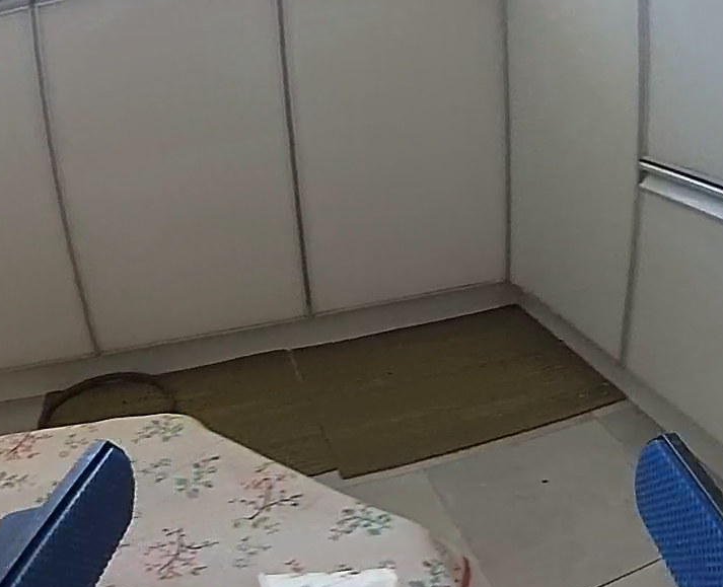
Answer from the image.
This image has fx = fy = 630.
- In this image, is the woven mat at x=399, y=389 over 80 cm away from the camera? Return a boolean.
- true
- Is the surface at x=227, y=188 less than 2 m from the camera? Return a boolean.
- true
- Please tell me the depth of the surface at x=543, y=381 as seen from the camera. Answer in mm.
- 1041 mm
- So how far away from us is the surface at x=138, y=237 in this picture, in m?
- 1.008 m
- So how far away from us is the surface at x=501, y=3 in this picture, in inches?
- 40.0 in
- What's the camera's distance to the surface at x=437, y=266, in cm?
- 118.7 cm
